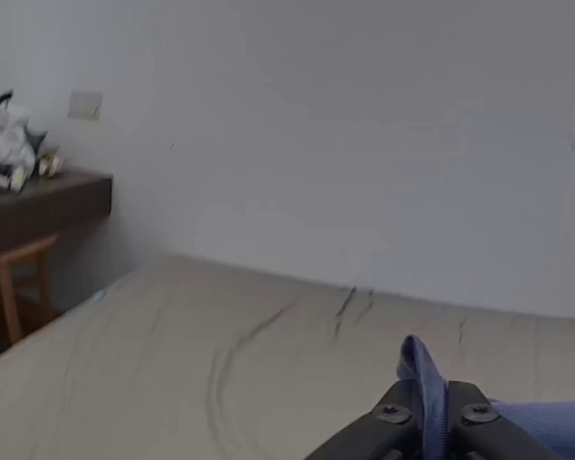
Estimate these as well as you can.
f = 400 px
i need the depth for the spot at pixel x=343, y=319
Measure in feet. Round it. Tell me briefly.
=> 4 feet or so.
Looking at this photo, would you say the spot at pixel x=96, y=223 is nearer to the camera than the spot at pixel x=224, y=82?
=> No.
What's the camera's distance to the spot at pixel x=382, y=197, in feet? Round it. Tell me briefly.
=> 4 feet.
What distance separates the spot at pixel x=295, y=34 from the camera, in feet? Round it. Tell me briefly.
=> I'd estimate 4 feet.
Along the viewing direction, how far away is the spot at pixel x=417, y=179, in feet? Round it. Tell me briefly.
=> Maybe 4 feet.
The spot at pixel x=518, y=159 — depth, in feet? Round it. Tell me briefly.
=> The camera is 4 feet from the spot at pixel x=518, y=159.
